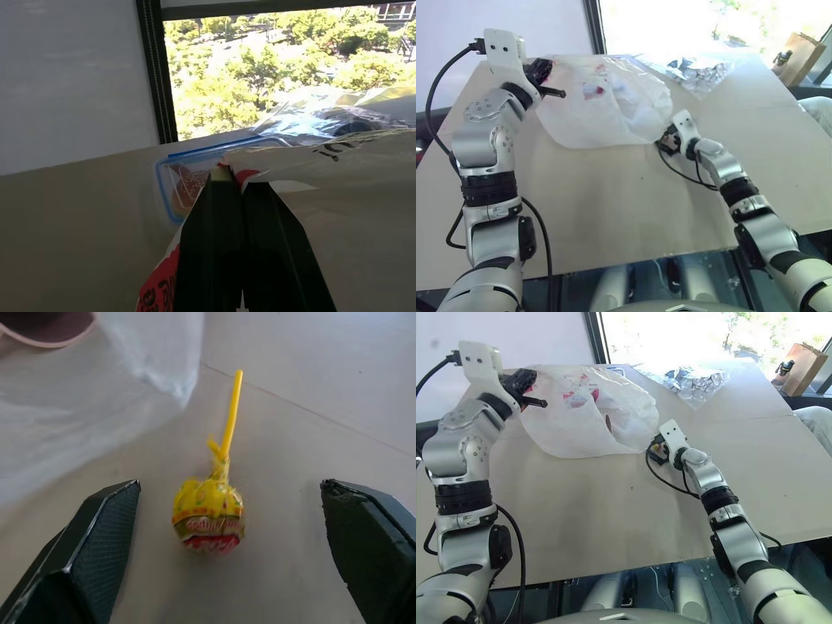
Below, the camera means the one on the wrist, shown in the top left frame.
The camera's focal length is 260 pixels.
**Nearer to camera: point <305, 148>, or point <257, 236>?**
point <257, 236>

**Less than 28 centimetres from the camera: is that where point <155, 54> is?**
No

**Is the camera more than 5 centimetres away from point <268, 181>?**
Yes

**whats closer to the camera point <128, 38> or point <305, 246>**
point <305, 246>

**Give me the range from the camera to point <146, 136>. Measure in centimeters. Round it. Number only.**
73

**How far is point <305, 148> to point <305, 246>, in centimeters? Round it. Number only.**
4

